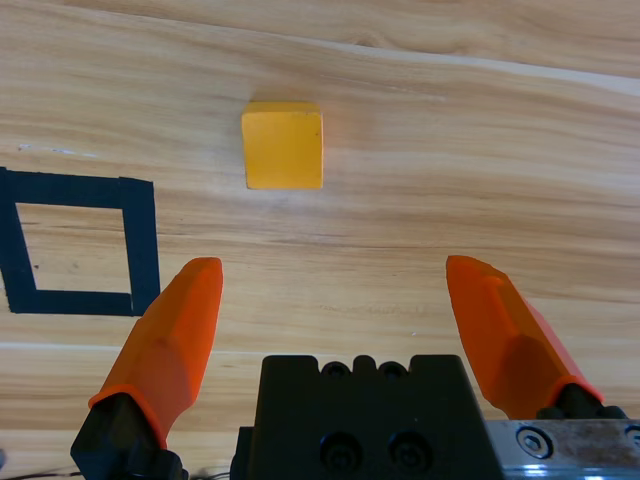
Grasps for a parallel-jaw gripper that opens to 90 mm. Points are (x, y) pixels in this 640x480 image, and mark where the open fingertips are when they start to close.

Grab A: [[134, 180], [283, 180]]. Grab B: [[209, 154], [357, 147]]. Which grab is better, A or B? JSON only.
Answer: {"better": "B", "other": "finger_hits_object"}

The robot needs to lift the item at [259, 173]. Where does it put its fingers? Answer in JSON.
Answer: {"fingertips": [[228, 140], [337, 138]]}

